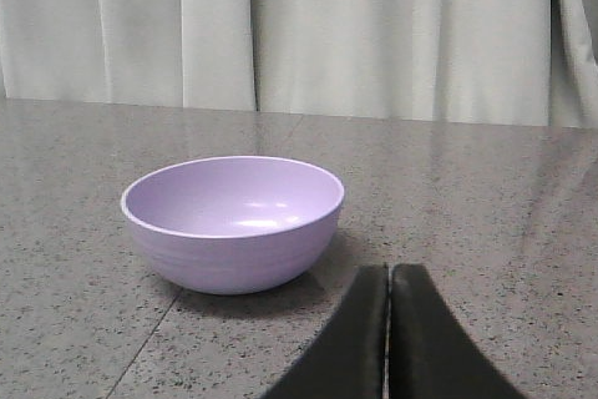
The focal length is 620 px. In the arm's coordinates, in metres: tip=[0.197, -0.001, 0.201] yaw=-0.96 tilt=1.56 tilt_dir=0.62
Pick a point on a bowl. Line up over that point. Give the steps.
Bowl: pixel (232, 222)
Going straight down, the gripper lands: below the image
Offset right in the image: about -0.107 m
Offset up in the image: about 0.291 m
Image right, in the arm's axes = (cos(yaw), sin(yaw)) = (cos(-0.96), sin(-0.96)) = (0.574, -0.819)
Image up, in the arm's axes = (-sin(yaw), cos(yaw)) = (0.819, 0.574)
Move = offset right * image right + offset up * image up = -0.107 * (0.574, -0.819) + 0.291 * (0.819, 0.574) = (0.177, 0.255) m
New position = tip + move = (0.197, -0.001) + (0.177, 0.255) = (0.374, 0.254) m
Distance to move = sqrt(0.177^2 + 0.255^2) = 0.310 m
Lined up already (within 0.02 m)? 0.310 >= 0.02, so no
